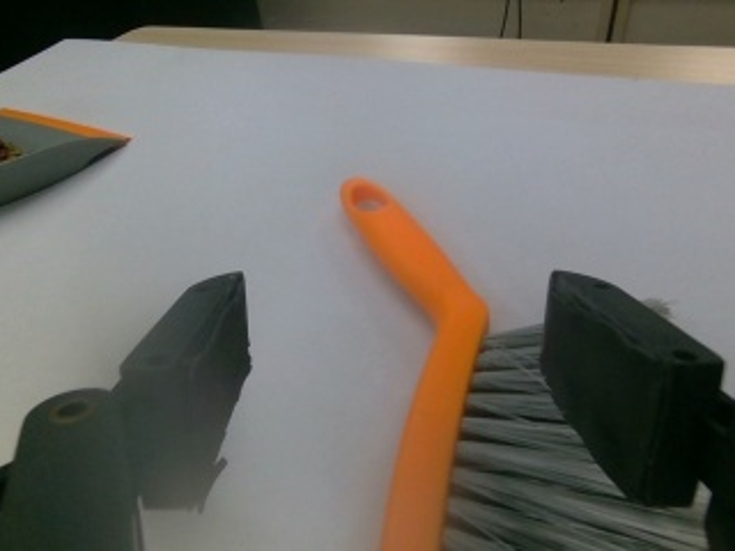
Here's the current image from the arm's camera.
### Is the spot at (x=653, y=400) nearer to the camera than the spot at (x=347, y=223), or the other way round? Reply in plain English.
That would be the spot at (x=653, y=400).

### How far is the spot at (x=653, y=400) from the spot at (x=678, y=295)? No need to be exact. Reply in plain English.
That's roughly 15 cm.

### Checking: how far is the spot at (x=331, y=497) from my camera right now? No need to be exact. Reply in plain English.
It's about 15 cm away.

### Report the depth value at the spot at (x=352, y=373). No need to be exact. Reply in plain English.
19 cm, roughly.

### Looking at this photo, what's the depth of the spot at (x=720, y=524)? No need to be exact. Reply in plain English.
Somewhere near 7 cm.

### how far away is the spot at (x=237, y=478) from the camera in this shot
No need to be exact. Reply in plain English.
The spot at (x=237, y=478) sits about 16 cm away.

